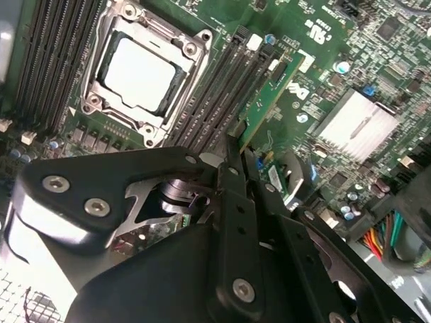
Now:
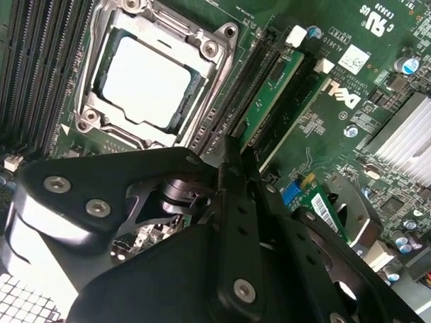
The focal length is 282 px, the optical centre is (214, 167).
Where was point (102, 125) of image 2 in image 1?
[103, 108]
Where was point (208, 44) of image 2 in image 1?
[188, 46]
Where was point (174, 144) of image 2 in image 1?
[162, 126]
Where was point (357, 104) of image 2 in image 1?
[307, 96]
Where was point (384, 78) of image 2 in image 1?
[326, 76]
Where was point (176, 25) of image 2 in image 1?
[163, 30]
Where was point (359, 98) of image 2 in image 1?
[307, 91]
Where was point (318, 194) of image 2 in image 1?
[273, 165]
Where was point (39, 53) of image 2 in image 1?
[53, 48]
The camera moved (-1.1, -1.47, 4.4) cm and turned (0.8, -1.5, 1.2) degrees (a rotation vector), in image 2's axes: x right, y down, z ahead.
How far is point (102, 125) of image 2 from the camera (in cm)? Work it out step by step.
Match in image 1: (103, 108)
Lens distortion: small
Corrected for the turn = (103, 108) rotated by (-0.8, 1.5, -1.2) degrees = (111, 115)
Shift in y = 115 - 125 = -10 px
Pixels from centre = 115 - 167 = -52 px
Depth = (focal length * move down - pixels from centre * move ahead) / shift = (282 * (-1.47) - (-52) * 4.4) / (-10) = (-414.54 - (-228.8)) / (-10) = -185.74 / (-10) = 18.6 cm
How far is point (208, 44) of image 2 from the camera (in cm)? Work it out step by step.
Match in image 1: (188, 46)
Lens distortion: small
Corrected for the turn = (188, 46) rotated by (-0.8, 1.5, -1.2) degrees = (193, 51)
Shift in x = 193 - 208 = -15 px
Pixels from centre = 193 - 214 = -21 px
Depth = (focal length * move right - pixels from centre * move ahead) / shift = (282 * (-1.1) - (-21) * 4.4) / (-15) = (-310.2 - (-92.4)) / (-15) = -217.8 / (-15) = 14.5 cm
